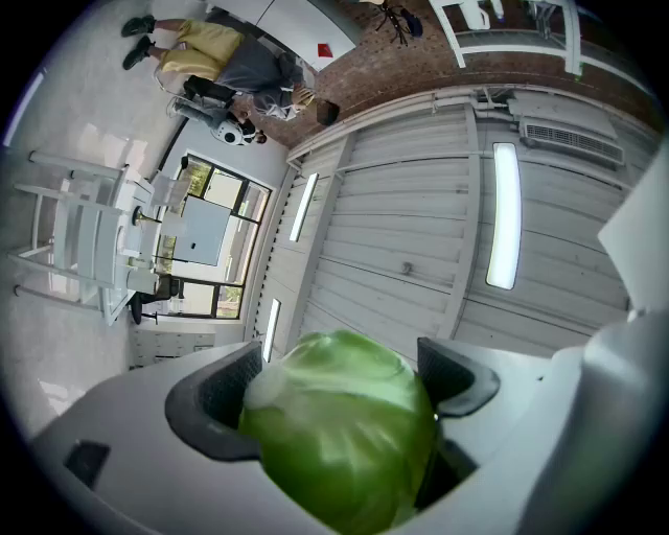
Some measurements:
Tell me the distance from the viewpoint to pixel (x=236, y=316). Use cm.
About 377.4 centimeters.
